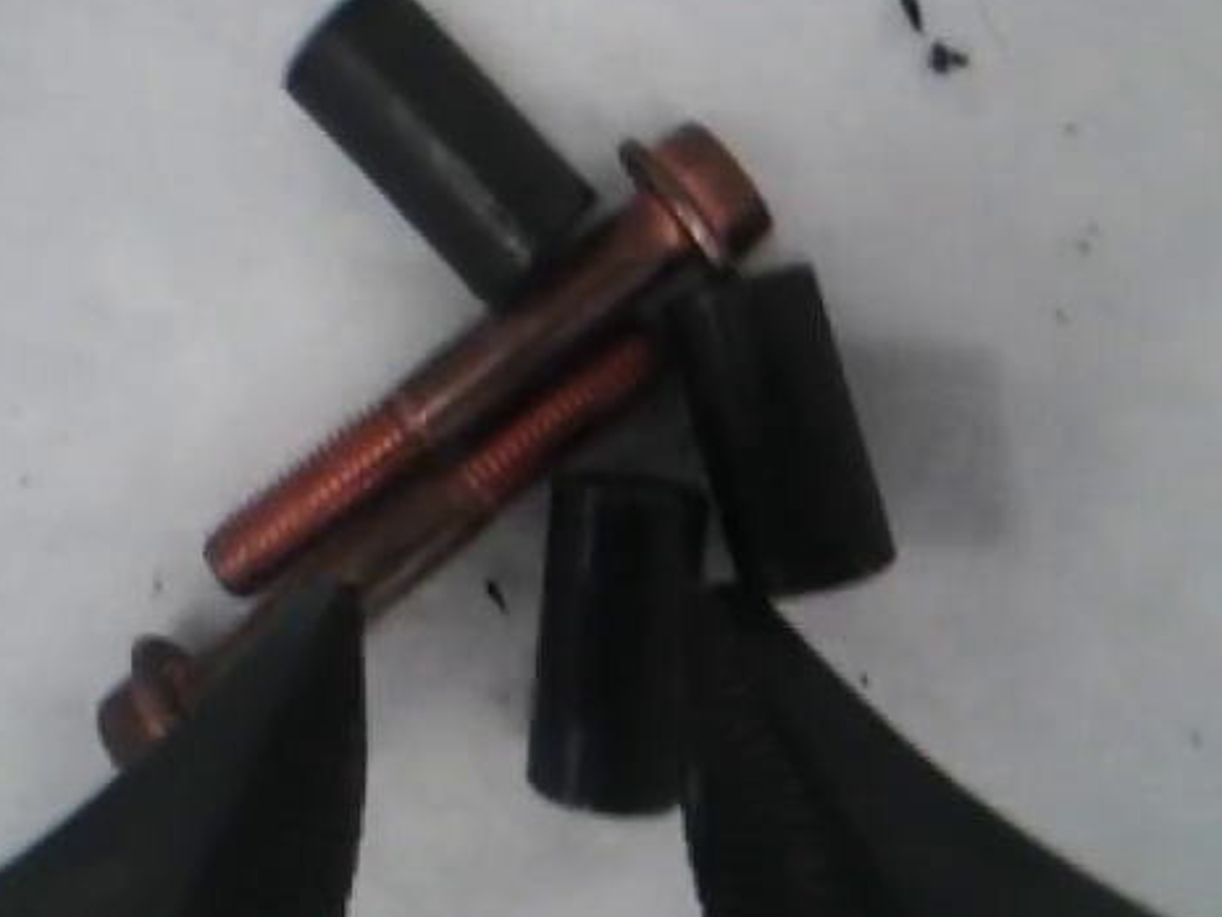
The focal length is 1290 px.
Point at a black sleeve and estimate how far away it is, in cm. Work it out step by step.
Pixel: (613, 647)
Edges: (601, 812), (633, 474)
Size in the image = sqrt((633 - 601)^2 + (812 - 474)^2) = 340 px
True size ≈ 3.6 cm
Distance = focal length * true size / size in the image = 1290 * 3.6 / 340 = 13.7 cm
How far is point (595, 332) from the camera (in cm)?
14.7
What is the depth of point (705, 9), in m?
0.156
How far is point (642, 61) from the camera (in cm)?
15.5
